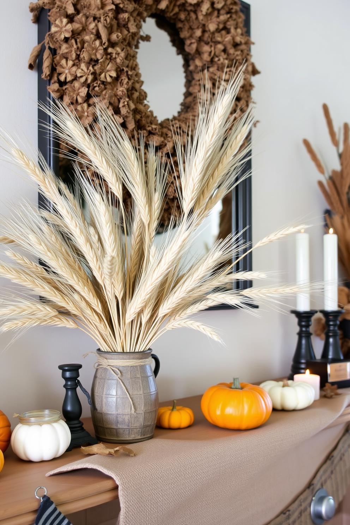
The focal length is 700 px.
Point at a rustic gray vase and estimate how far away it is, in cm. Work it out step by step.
Pixel: (124, 397)
Opposite edges: (122, 442), (126, 352)
Size in pixels = sqrt((126 - 122)^2 + (442 - 352)^2) = 90 px
Actual size: about 18.9 cm
Depth = focal length * actual size / size in pixels = 700 * 18.9 / 90 = 147.0 cm
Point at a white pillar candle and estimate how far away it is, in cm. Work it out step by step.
Pixel: (330, 271)
Opposite edges: (330, 229), (330, 309)
Size in pixels = 309 - 229 = 80 px
Actual size: about 24.6 cm
Depth = focal length * actual size / size in pixels = 700 * 24.6 / 80 = 215.2 cm
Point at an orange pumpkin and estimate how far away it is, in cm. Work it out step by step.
Pixel: (236, 405)
Opposite edges: (200, 403), (272, 408)
Size in pixels = sqrt((272 - 200)^2 + (408 - 403)^2) = 72 px
Actual size: about 16.1 cm
Depth = focal length * actual size / size in pixels = 700 * 16.1 / 72 = 156.5 cm
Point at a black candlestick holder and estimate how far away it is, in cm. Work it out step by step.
Pixel: (74, 406)
Opposite edges: (68, 364), (80, 446)
Size in pixels = sqrt((80 - 68)^2 + (446 - 364)^2) = 83 px
Actual size: about 17.2 cm
Depth = focal length * actual size / size in pixels = 700 * 17.2 / 83 = 145.1 cm
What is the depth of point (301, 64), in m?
2.394
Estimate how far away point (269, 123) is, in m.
2.253
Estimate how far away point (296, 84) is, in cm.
237.0
